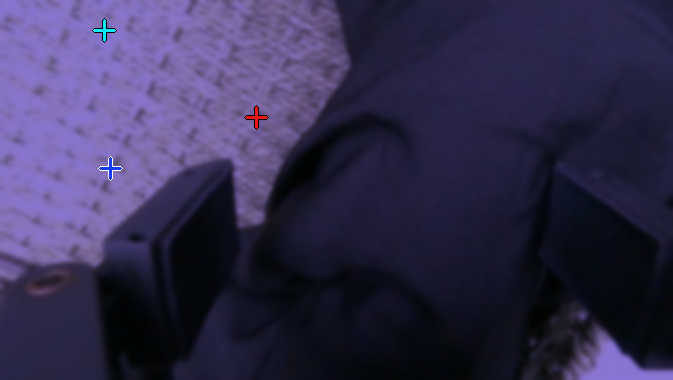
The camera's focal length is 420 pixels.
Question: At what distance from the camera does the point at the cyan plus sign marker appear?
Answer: approximately 19.2 centimetres

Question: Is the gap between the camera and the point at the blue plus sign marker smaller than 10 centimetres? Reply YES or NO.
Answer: NO

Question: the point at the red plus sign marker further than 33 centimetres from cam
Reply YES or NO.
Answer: NO

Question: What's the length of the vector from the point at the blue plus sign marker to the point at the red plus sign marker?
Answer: approximately 7.3 centimetres

